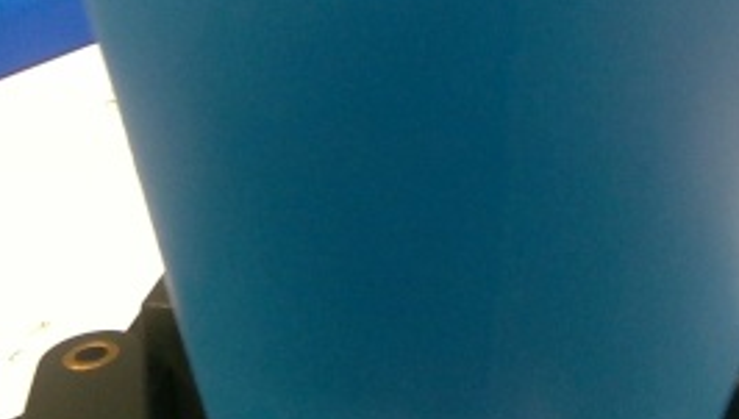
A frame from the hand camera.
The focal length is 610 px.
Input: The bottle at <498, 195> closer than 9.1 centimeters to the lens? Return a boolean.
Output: true
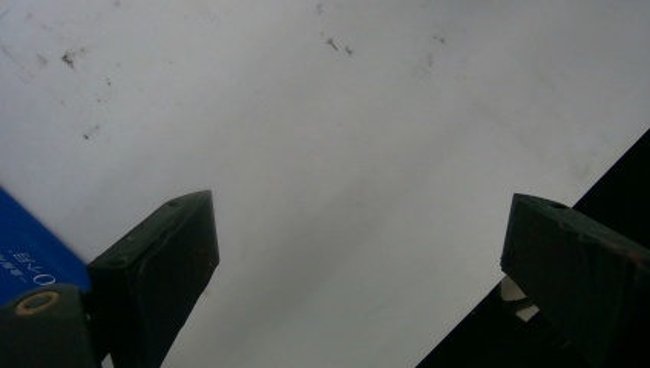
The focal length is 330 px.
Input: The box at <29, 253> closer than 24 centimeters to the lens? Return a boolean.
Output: true
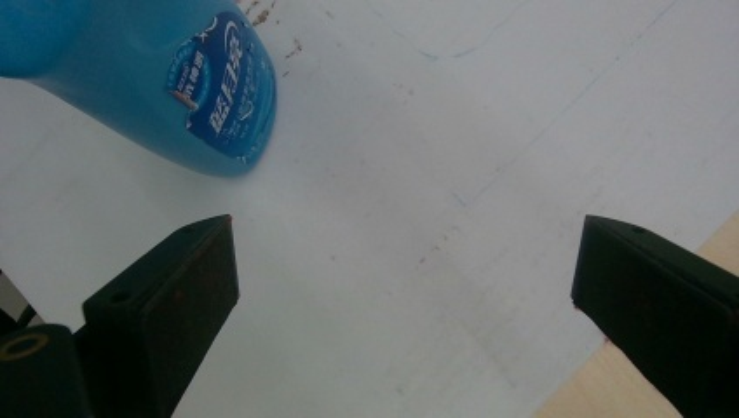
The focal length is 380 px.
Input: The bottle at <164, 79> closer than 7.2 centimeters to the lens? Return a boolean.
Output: false
